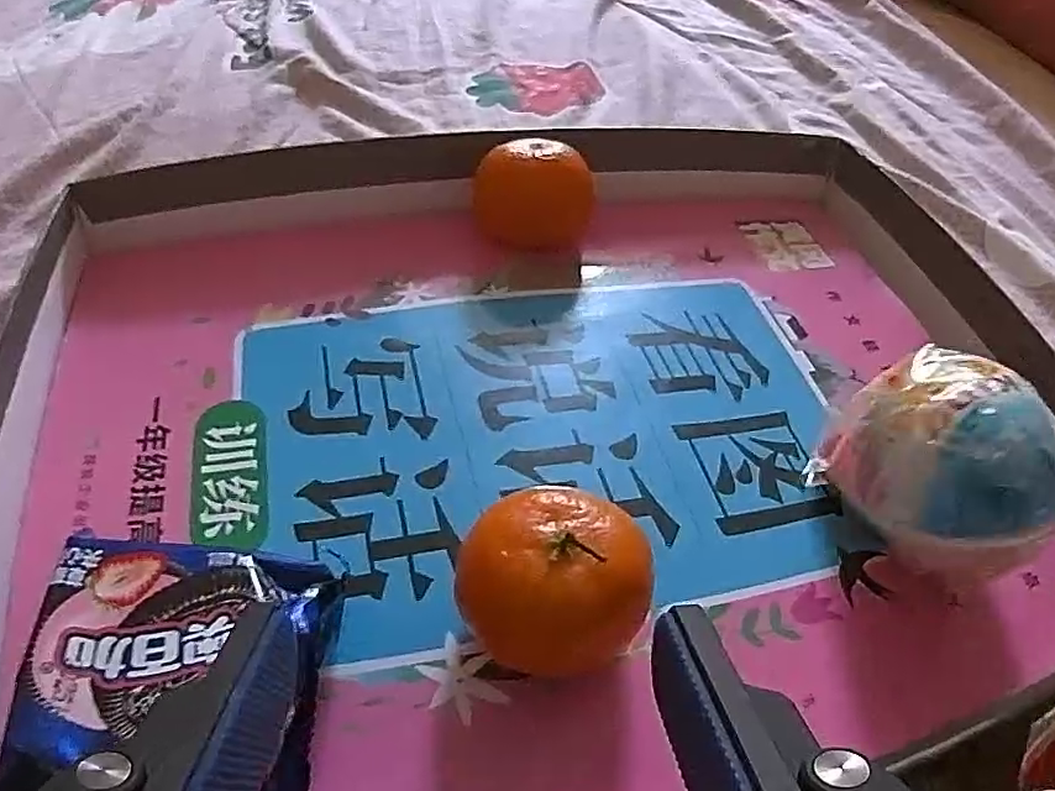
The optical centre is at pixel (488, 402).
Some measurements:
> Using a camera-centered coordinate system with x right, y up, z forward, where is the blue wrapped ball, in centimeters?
(9.9, -0.8, 13.8)
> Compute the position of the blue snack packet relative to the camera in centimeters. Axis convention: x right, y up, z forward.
(-5.9, -4.1, 12.3)
